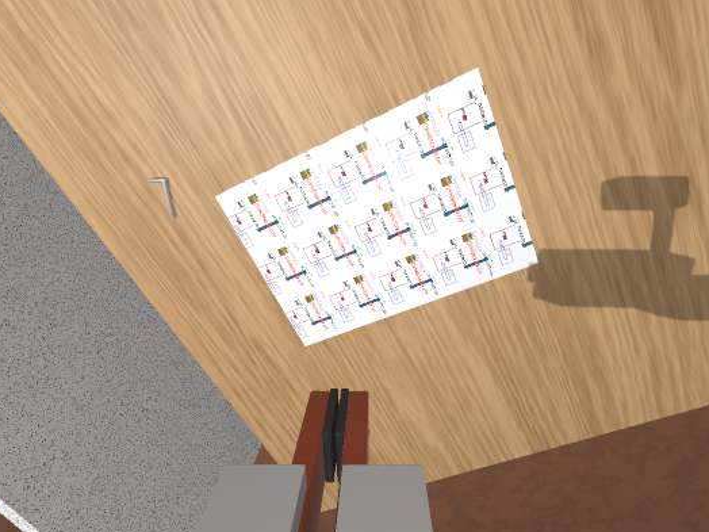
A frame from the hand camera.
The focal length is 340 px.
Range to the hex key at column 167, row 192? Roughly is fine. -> About 39 cm
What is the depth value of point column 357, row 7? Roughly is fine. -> About 30 cm
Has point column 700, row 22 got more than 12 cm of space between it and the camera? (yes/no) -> Yes
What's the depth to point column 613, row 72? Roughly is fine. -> About 29 cm
